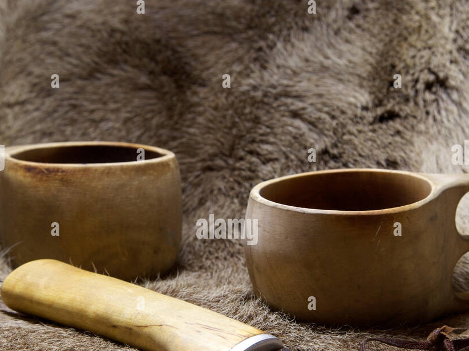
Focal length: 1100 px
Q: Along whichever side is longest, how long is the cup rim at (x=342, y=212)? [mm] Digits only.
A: 78
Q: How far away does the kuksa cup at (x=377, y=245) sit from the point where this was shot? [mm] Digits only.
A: 443
